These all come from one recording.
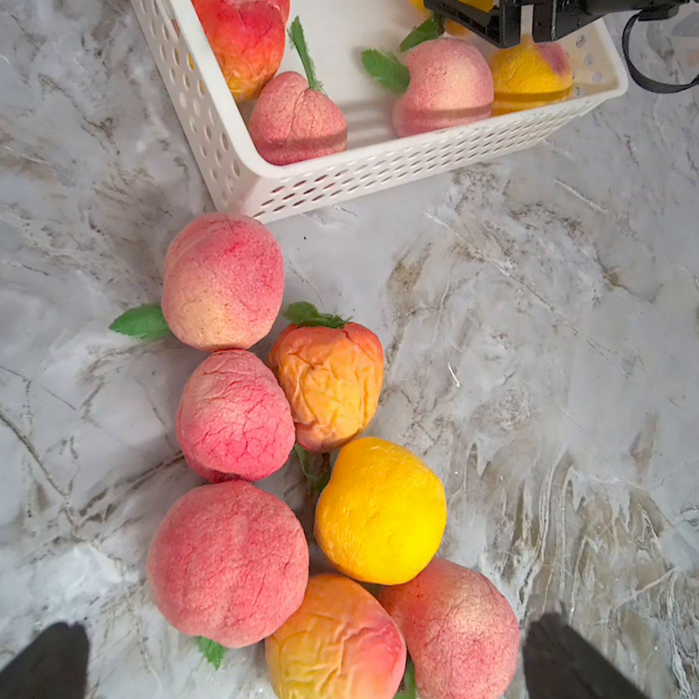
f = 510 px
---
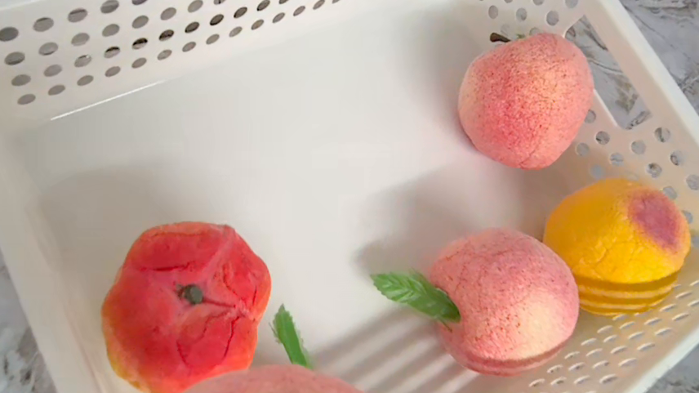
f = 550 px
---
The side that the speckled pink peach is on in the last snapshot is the right.
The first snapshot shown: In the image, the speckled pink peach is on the left.
